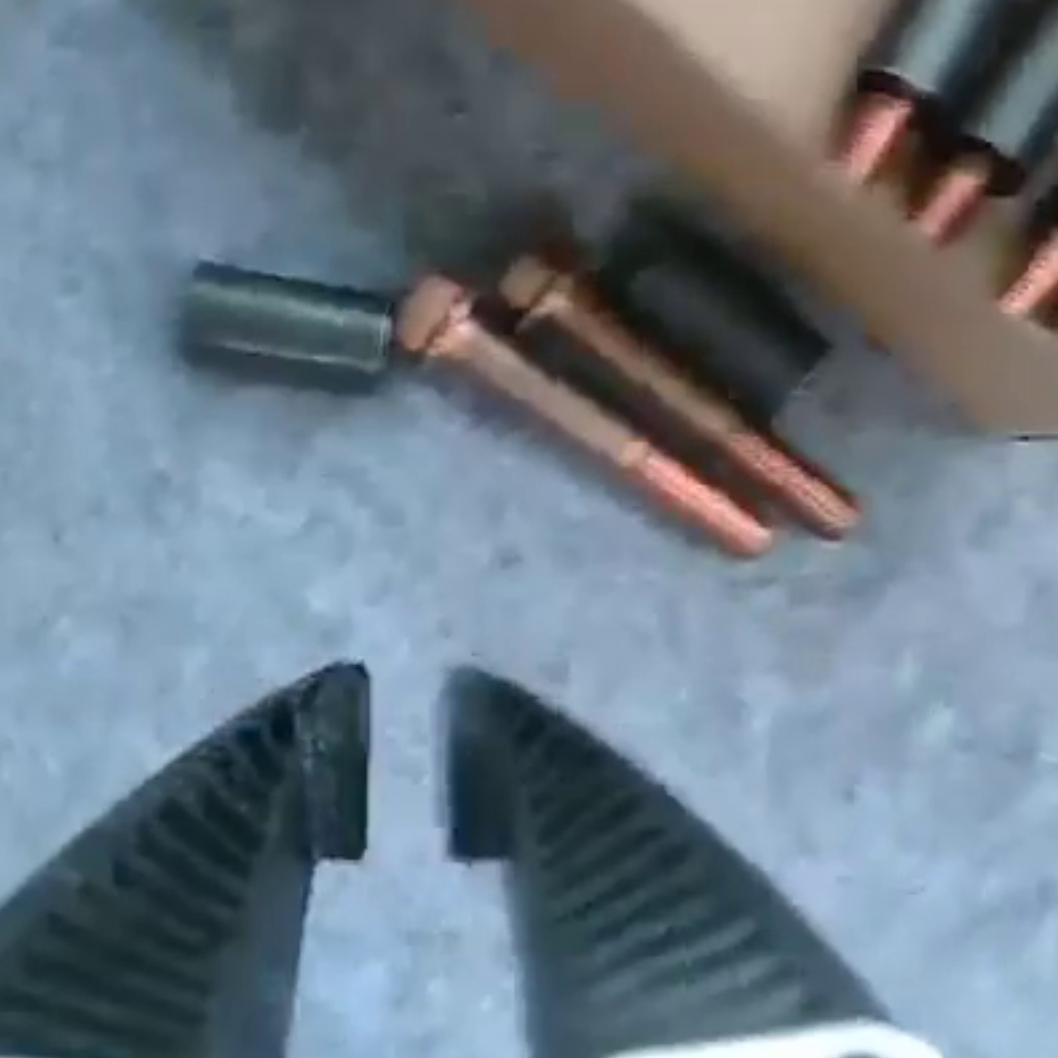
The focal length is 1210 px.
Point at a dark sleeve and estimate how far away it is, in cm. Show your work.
Location: (287, 322)
Edges: (181, 307), (395, 345)
Size in the image = √((395 − 181)² + (345 − 307)²) = 217 px
Physical size ≈ 3.8 cm
Depth = focal length × physical size ÷ size in the image = 1210 × 3.8 ÷ 217 = 21.2 cm
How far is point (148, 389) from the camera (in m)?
0.22
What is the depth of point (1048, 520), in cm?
22.5
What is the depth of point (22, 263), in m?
0.22
